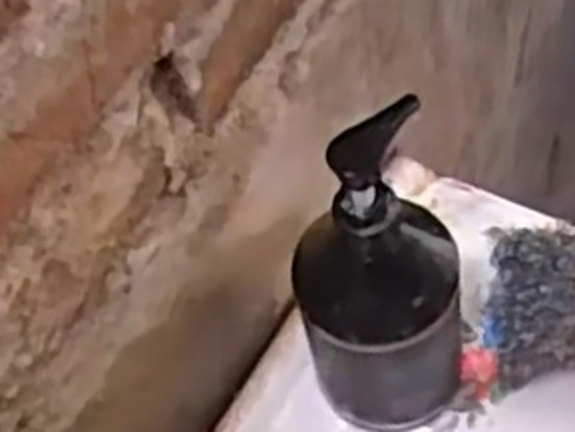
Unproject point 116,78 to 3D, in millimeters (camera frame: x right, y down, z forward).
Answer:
(-54, -44, 398)

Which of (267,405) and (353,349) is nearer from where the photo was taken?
(353,349)

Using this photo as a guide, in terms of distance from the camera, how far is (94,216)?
0.420 m

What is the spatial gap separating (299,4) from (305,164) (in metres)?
0.074

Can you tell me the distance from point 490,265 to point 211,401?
15.8 centimetres

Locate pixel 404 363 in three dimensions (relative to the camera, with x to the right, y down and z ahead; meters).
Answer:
(0.050, 0.063, 0.520)

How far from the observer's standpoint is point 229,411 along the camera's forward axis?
59.2cm

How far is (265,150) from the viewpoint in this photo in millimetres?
510

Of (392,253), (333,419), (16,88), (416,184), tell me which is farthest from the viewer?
(416,184)

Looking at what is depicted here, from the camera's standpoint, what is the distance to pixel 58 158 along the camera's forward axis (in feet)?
1.270

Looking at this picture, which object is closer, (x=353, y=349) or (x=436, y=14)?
(x=353, y=349)

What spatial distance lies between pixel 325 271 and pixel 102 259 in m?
0.113

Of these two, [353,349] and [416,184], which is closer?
[353,349]

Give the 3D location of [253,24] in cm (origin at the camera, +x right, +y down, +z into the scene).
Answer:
(-1.2, -7.1, 46.4)

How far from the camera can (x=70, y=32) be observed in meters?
0.359

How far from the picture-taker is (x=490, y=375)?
587 mm

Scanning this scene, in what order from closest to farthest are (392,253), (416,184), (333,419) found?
(392,253) < (333,419) < (416,184)

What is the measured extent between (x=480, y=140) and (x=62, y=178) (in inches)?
19.37

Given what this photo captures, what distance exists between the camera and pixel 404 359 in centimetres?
51.8

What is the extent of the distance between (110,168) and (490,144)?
0.484m

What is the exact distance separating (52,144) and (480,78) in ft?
1.511

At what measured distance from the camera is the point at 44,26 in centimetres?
34.8

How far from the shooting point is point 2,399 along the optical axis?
41.4 centimetres
